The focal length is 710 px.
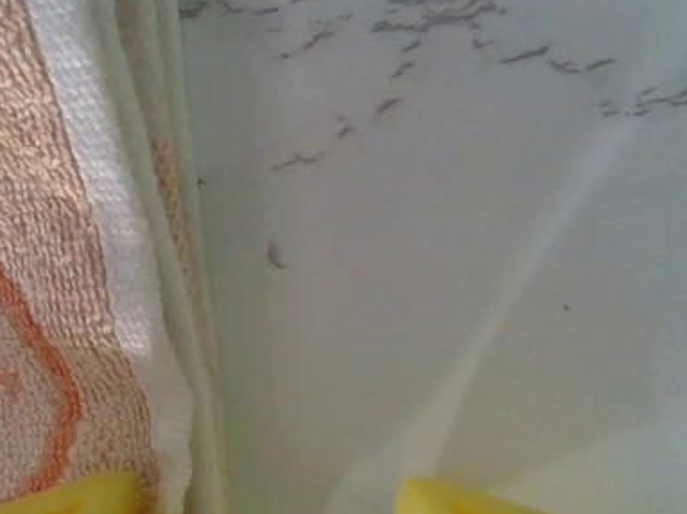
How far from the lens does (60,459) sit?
9.3 cm

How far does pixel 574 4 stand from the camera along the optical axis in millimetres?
84

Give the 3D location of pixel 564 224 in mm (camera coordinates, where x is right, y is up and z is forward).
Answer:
(26, 4, 89)

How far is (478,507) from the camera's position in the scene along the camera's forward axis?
0.083m

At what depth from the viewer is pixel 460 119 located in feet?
0.289

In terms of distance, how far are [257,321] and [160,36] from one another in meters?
0.040

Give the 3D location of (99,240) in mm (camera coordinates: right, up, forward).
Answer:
(-30, 2, 85)

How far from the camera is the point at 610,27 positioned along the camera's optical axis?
8.4 cm

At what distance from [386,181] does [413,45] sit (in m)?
0.017

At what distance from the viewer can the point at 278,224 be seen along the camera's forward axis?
0.094m

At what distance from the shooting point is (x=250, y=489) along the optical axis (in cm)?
10.1

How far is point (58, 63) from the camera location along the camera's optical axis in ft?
0.254

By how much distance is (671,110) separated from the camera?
0.085 meters

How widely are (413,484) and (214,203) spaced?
0.044m

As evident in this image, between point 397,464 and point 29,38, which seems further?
point 397,464

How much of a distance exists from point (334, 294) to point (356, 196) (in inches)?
0.53

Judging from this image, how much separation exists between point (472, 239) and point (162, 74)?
0.045 meters

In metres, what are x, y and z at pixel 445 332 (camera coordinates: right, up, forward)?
(0.013, -0.010, 0.093)

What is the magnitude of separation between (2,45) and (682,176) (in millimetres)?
80
